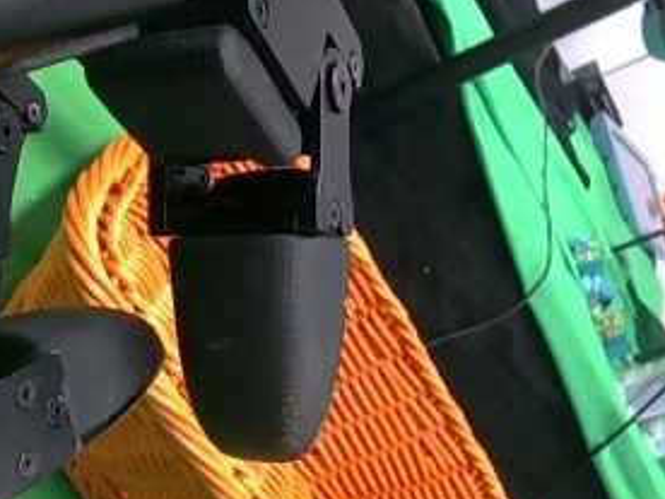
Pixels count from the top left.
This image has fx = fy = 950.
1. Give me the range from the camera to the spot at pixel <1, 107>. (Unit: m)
0.158 m
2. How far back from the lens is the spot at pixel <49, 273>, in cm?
29.2 cm
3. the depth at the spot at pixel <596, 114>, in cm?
163.8 cm
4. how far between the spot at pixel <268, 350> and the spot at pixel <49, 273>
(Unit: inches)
6.5 in
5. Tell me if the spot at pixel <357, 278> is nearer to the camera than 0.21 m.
No
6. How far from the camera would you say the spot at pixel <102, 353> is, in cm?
14.1 cm
